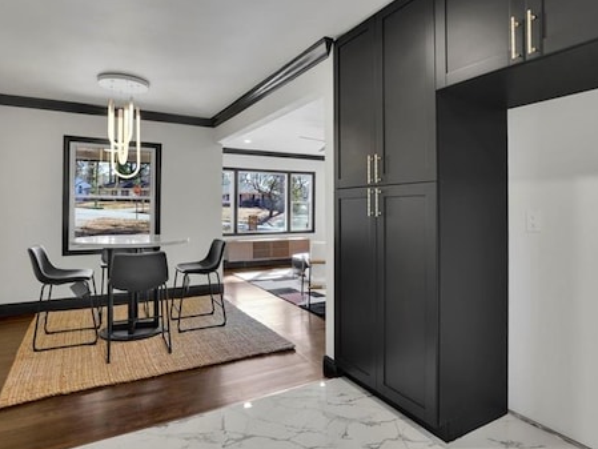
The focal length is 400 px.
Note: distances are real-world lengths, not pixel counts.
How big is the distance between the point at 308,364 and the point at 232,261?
5.14 m

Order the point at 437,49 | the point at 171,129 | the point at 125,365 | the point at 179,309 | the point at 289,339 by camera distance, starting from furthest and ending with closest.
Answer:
the point at 171,129, the point at 179,309, the point at 289,339, the point at 125,365, the point at 437,49

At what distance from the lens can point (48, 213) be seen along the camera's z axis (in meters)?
4.97

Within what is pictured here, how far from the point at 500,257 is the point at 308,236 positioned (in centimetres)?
710

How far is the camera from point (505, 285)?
236 cm

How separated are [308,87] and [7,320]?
4.17m

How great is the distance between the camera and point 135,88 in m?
4.22

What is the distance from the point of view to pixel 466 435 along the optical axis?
2.20m

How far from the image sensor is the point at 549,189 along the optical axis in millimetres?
2139

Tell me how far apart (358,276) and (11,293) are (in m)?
4.23

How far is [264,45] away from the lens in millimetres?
3103

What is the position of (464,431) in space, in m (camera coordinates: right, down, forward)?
(0.90, 1.12, 2.20)

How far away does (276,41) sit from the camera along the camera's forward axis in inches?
119

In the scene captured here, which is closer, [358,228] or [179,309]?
[358,228]

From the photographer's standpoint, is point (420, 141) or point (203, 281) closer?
point (420, 141)

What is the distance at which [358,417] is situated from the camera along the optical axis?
2415 mm

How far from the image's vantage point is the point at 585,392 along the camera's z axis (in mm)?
2014

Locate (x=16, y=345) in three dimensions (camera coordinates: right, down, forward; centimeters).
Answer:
(-253, 108, 379)

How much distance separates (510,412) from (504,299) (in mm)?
684

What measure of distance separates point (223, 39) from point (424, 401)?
110 inches

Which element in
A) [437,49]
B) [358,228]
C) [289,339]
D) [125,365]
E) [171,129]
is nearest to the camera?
[437,49]

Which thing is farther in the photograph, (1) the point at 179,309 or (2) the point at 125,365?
(1) the point at 179,309

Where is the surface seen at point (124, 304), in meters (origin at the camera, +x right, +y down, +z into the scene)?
(-2.17, 0.99, 5.18)
